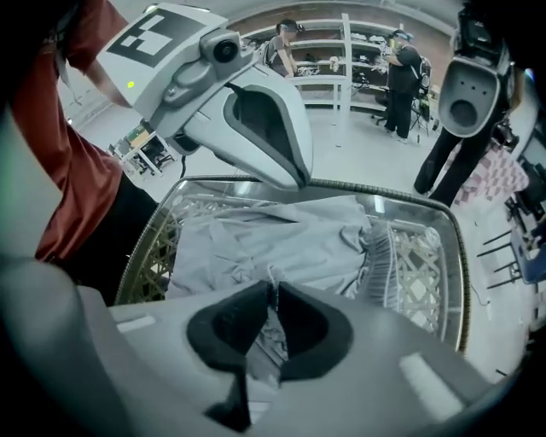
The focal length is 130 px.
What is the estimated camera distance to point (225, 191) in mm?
226

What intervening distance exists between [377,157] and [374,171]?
0.321 m

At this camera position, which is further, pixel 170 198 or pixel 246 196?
pixel 170 198

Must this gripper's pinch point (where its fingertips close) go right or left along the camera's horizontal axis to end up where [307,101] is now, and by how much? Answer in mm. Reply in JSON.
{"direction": "right", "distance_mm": 751}

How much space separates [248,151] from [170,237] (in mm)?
242

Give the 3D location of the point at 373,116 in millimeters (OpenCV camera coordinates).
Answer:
(1990, -2053, 1770)

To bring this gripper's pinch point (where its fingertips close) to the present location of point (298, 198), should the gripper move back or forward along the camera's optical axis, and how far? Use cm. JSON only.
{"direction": "forward", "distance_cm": 8.7}

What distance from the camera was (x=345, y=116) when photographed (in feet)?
3.350

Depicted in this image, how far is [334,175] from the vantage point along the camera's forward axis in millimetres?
1132

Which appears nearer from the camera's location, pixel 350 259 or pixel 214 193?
pixel 350 259

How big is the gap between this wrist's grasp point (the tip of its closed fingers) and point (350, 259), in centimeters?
10.0

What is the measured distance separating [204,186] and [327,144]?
166.8 centimetres

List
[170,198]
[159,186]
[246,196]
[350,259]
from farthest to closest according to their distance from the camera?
[159,186] → [170,198] → [246,196] → [350,259]

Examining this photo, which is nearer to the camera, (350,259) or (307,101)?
(350,259)

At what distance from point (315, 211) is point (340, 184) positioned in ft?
0.226

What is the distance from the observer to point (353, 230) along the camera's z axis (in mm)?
144

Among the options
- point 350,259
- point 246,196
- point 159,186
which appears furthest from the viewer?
point 159,186

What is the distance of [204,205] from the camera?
0.224m

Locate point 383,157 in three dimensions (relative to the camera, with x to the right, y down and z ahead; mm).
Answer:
(1301, -728, 1164)

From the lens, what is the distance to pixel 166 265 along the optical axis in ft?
0.598

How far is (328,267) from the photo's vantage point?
13.3cm

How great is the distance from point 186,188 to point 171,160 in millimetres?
3265

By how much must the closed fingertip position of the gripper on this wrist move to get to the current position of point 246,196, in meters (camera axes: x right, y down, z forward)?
(-0.039, -0.090, 0.106)

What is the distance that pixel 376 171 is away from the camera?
3.538 ft

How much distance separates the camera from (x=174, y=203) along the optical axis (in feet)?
0.810

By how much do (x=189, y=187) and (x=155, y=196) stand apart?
2.394 meters

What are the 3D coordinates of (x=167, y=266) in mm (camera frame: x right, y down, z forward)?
(-190, 86, 181)
